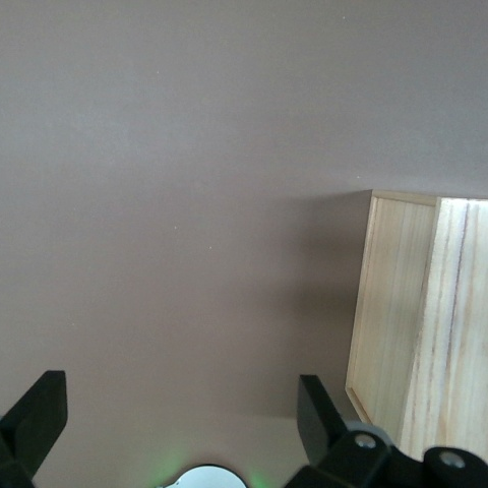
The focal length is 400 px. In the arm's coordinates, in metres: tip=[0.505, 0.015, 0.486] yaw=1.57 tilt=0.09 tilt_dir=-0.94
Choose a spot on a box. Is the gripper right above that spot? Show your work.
Box: pixel (449, 326)
Where the gripper would land: (222, 244)
Offset right in the image ~ 0.259 m
Offset up in the image ~ -0.069 m
Image right, in the arm's axes = (cos(yaw), sin(yaw)) = (cos(1.57), sin(1.57)) = (0.001, 1.000)
Image up, in the arm's axes = (-sin(yaw), cos(yaw)) = (-1.000, 0.001)
Move = offset right * image right + offset up * image up = 0.259 * (0.001, 1.000) + (-0.069) * (-1.000, 0.001) = (0.069, 0.259) m
Target = tip + move = (0.505, 0.015) + (0.069, 0.259) = (0.574, 0.274) m
Distance to move = sqrt(0.069**2 + 0.259**2) = 0.268 m
Lined up (within 0.02 m)? 0.268 >= 0.02, so no
